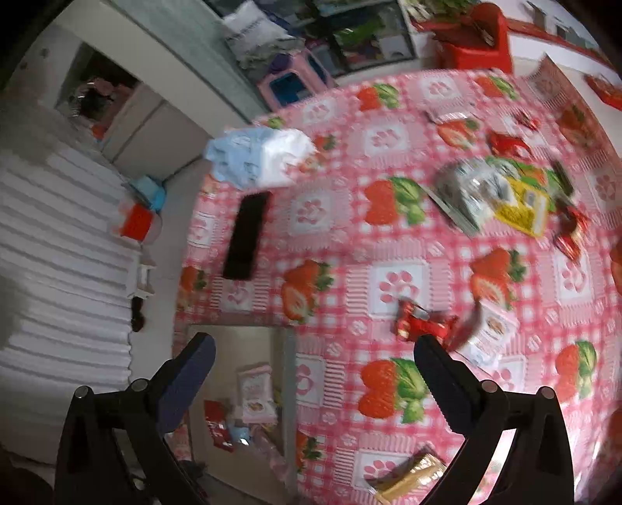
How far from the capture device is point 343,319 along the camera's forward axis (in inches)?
10.78

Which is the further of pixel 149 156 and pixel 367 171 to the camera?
pixel 149 156

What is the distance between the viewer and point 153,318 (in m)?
1.350

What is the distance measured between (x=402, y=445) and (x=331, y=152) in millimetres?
417

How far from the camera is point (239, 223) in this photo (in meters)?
0.388

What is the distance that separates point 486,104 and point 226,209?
507mm

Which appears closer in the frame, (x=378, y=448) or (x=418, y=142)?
(x=378, y=448)

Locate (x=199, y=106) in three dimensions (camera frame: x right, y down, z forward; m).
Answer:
(-0.625, -0.868, 0.989)

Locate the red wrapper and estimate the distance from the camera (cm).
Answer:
(422, 321), 21.5 cm

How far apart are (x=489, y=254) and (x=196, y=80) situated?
4.418 feet

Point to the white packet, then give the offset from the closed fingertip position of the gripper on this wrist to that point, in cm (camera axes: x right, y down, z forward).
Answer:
(491,334), offset (17.3, 3.2, 5.2)

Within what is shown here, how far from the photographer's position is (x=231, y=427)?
0.271m

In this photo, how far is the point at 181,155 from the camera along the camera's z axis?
1.545m

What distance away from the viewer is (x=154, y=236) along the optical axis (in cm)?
159.1

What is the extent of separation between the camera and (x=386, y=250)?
272 mm

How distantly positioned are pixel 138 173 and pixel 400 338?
7.731 feet

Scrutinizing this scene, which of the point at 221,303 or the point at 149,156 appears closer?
the point at 221,303

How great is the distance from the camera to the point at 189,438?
0.285 metres

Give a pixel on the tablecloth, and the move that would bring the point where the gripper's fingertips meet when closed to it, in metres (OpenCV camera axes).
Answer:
(397,241), offset (0.097, -0.065, 0.140)

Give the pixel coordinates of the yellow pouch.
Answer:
[523,208]

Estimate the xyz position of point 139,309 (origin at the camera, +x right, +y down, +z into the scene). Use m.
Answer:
(-1.324, 0.333, 1.455)
